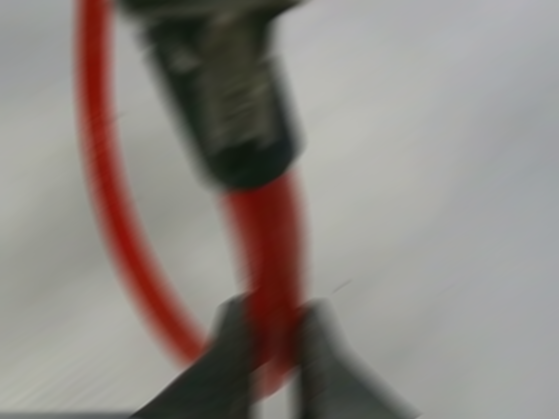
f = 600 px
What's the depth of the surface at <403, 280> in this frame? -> 34.3 cm.
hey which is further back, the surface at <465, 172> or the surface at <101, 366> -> The surface at <465, 172>.
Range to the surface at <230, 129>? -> 8.7 cm.
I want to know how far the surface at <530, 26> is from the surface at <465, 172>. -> 16.9 cm.
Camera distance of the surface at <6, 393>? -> 27.7 cm.
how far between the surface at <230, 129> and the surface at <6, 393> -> 24.7 cm.
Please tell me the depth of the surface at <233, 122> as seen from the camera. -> 8.6 cm.
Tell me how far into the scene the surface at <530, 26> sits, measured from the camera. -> 47.9 cm.
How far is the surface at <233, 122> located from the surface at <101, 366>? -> 23.8 cm.
